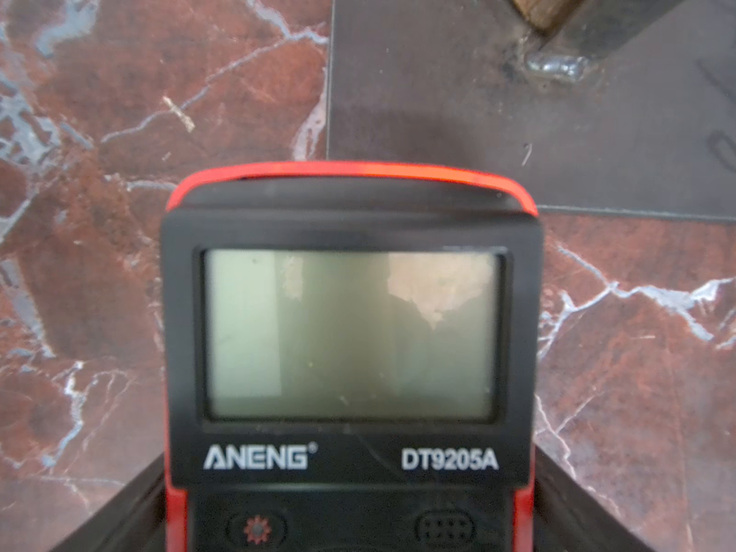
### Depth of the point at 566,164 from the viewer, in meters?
0.099 m

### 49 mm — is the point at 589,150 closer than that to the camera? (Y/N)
N

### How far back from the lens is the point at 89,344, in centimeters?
9.1 cm

